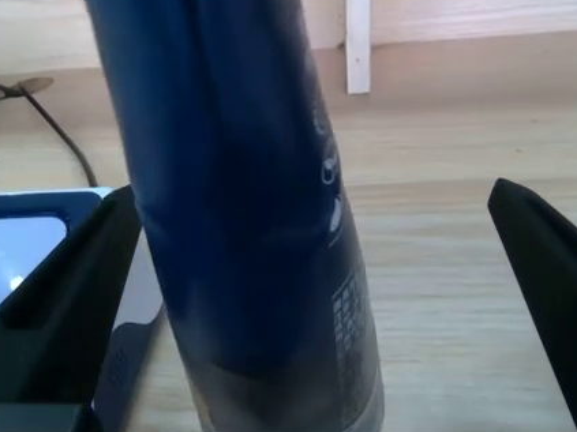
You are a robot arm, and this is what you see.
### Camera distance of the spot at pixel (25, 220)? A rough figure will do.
approx. 17cm

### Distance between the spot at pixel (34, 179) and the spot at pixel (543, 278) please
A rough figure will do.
approx. 34cm

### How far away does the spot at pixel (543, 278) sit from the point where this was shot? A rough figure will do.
approx. 10cm

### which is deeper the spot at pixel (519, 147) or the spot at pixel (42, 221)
the spot at pixel (519, 147)

